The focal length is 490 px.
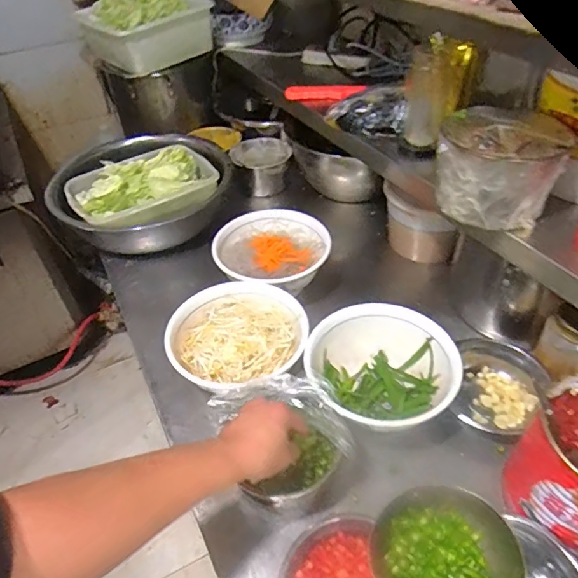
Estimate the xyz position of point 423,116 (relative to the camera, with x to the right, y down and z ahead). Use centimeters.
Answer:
(21.4, -27.4, 77.9)

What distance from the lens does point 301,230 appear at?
3.173 ft

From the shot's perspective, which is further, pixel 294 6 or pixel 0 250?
pixel 0 250

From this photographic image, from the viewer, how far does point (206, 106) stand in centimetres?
134.4

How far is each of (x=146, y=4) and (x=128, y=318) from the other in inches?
29.44

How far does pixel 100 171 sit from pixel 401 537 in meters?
0.95

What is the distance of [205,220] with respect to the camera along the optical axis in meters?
1.08

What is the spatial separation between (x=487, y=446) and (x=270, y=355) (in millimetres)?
333

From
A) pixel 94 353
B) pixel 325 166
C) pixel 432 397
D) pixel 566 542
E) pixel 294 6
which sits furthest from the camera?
pixel 94 353

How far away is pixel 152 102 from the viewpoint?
125.1 cm

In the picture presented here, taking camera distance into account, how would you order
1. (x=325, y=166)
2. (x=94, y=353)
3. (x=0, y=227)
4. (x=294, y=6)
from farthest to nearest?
(x=94, y=353)
(x=0, y=227)
(x=294, y=6)
(x=325, y=166)

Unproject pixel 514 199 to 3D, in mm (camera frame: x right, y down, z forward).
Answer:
(282, -112, 615)

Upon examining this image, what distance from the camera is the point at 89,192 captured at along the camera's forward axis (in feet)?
3.44

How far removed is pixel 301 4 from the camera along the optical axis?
122.5 centimetres

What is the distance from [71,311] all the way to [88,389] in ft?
1.03

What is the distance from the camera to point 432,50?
29.01 inches

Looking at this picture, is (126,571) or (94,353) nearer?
(126,571)

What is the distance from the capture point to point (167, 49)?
1151 mm

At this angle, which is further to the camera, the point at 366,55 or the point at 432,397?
the point at 366,55

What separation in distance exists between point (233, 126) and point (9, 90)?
105.2cm

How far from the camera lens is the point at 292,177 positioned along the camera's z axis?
1.22 m

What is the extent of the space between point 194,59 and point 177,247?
511 millimetres

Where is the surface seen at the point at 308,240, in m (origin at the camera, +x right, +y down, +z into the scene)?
(0.038, -0.095, 0.950)
